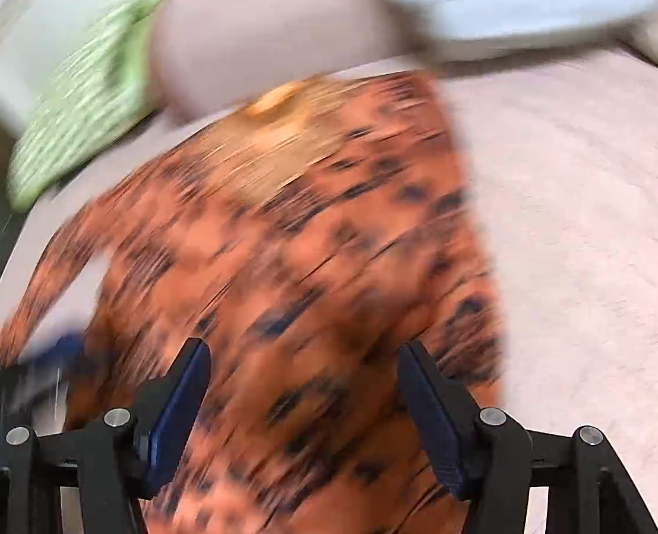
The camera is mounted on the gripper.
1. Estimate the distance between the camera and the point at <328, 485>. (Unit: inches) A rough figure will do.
7
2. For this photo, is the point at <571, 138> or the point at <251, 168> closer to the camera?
point at <571, 138>
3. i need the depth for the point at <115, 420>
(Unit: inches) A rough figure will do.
3
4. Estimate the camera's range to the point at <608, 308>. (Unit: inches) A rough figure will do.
7
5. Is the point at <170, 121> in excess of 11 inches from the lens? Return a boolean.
True
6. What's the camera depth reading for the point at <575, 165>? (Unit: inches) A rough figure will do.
9
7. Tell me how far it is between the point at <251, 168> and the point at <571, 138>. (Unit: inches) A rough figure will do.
12
